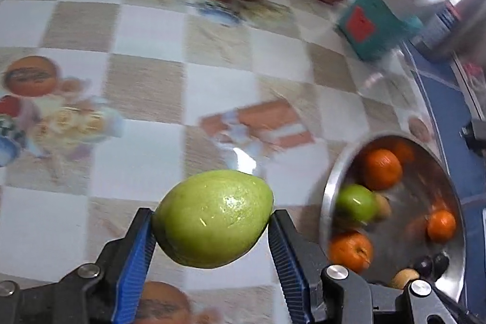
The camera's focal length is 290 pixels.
Planning a pinch grasp on the green fruit at pixel (213, 216): how wide is it?
a. 91 millimeters
b. 297 millimeters
c. 51 millimeters
d. 165 millimeters
=> c.
How far away from the viewer does the green fruit at pixel (213, 216) sit?
a. 217 millimeters
b. 102 millimeters
=> b.
